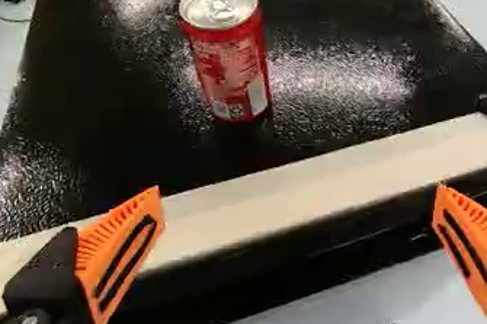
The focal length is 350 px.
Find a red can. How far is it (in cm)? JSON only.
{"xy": [220, 12], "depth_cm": 24.0}
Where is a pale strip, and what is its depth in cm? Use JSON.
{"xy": [214, 218], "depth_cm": 24.9}
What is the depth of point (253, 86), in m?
0.28
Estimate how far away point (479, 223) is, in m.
0.14
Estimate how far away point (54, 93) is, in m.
0.32
